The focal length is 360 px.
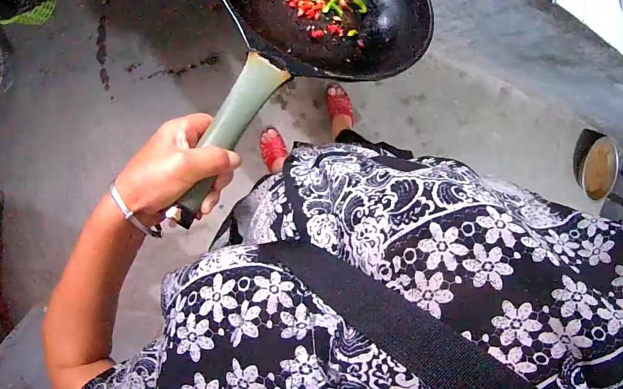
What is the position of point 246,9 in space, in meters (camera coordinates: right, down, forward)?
(-0.103, -0.273, 0.474)

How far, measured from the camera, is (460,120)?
1.380 meters

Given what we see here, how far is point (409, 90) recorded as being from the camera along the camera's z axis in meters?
1.313

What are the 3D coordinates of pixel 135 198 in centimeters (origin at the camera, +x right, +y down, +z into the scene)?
(-13.4, 0.7, 24.8)

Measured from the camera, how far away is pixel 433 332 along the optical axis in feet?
0.525

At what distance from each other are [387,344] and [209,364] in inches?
3.76

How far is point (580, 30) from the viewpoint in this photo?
0.556 metres

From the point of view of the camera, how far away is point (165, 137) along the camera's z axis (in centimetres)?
27.0

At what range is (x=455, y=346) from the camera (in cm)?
15.2

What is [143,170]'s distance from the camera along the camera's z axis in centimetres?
25.1

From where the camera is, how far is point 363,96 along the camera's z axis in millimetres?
1329

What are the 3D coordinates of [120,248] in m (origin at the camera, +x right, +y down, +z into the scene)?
(-0.149, 0.047, 0.246)

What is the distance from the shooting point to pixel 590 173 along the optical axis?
1.405 metres
